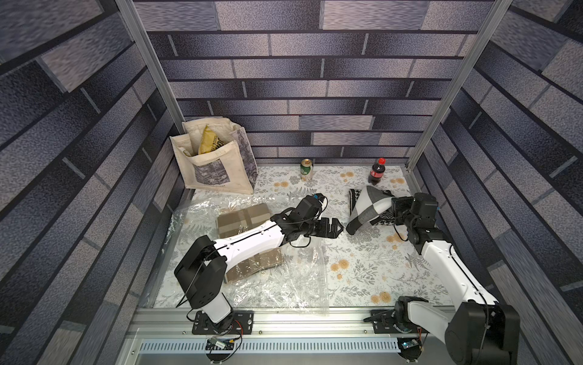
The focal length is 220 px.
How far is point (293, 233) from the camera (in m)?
0.605
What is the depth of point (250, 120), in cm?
106.5
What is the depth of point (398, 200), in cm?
74.7
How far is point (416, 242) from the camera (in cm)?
60.8
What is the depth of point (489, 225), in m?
0.763
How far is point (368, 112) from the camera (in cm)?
103.4
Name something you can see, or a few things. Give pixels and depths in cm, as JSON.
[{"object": "black white houndstooth scarf", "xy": [386, 220], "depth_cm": 98.5}, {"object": "grey white folded scarf", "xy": [373, 203], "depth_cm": 89.4}, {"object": "green beverage can", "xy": [306, 165], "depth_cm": 108.5}, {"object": "aluminium front rail", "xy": [307, 324], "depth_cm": 77.7}, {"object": "cream canvas tote bag", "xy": [232, 168], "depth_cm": 101.1}, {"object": "yellow snack packet", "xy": [210, 142], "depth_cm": 99.6}]
